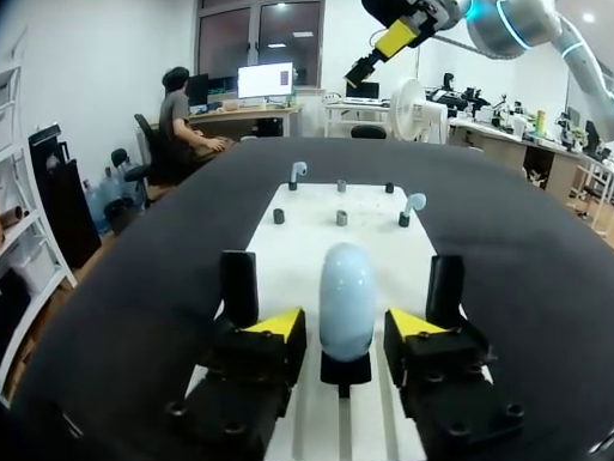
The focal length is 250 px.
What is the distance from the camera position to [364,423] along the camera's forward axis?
8.6 centimetres

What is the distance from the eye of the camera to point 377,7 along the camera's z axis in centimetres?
23.0

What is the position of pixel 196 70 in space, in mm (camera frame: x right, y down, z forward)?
(-1480, -1959, 2495)

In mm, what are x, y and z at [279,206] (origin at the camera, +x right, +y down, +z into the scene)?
(-30, -26, 275)

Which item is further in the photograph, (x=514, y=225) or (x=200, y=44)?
(x=200, y=44)

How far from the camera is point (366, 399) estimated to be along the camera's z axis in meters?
0.097

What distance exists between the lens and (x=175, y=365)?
0.118 metres

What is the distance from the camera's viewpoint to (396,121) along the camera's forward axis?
1047mm

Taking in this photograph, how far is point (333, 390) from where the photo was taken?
0.103 metres

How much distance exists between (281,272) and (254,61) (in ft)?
9.931

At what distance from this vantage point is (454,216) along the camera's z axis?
254mm

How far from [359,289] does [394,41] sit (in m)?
0.237

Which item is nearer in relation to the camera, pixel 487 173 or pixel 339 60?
pixel 487 173

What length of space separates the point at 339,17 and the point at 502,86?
2.000 meters

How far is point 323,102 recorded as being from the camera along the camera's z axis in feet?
6.408

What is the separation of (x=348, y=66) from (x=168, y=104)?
183.4cm

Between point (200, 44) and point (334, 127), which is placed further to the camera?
point (200, 44)

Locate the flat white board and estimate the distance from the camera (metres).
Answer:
(310,236), 0.221 metres
